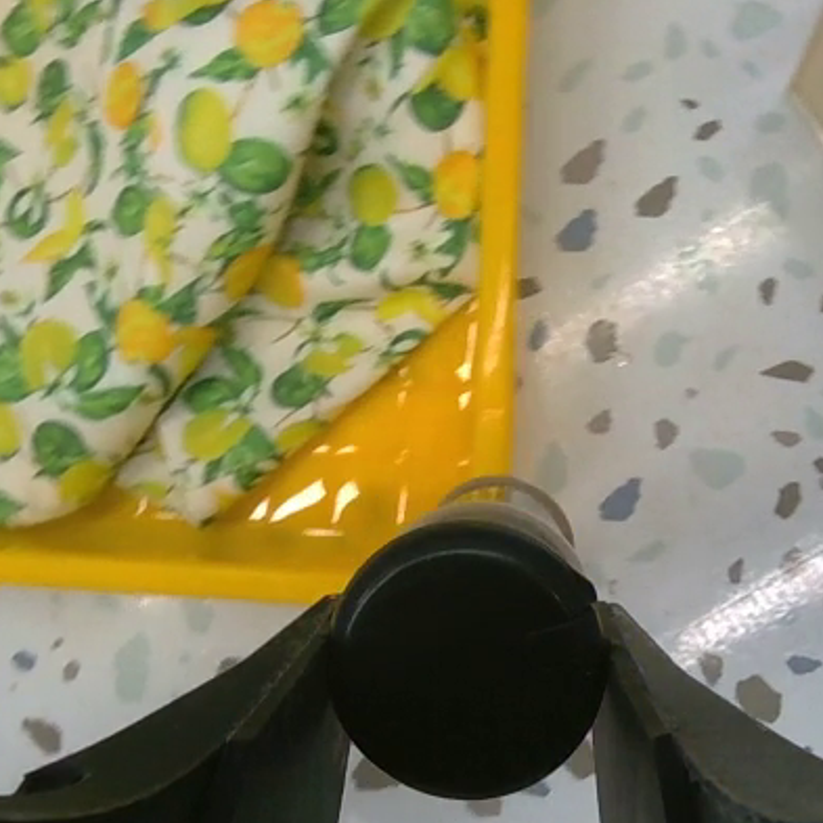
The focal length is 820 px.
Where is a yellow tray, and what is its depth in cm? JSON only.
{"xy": [432, 430], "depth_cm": 30.9}
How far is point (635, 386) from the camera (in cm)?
30.7
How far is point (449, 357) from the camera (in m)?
0.31
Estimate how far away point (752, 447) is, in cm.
30.3
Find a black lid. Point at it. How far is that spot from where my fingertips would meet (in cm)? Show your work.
Where the fingertips would meet: at (472, 619), depth ≈ 14.8 cm
Black lid: at (465, 650), depth ≈ 11.5 cm
Ahead = object depth - fingertip depth = 11.5 - 14.8 = -3.3 cm
Right of the fingertips ≈ 0.1 cm
Down from the fingertips ≈ -0.1 cm
Straight-line distance = √(ahead² + right² + down²) = √((-3.3)² + 0.1² + (-0.1)²) = 3.3 cm
